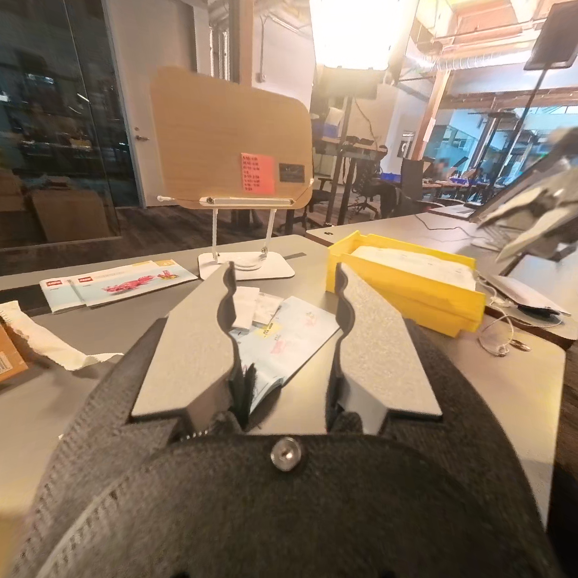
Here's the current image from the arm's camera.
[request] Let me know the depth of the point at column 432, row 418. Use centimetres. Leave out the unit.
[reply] 6.1
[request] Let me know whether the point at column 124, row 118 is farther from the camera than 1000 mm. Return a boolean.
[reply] True
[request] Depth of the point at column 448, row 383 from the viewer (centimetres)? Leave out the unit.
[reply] 6.9
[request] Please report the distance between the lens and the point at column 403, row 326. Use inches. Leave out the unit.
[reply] 3.5
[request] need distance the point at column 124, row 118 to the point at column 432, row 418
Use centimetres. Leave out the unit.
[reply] 433.8
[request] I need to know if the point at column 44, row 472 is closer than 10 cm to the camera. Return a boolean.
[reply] False
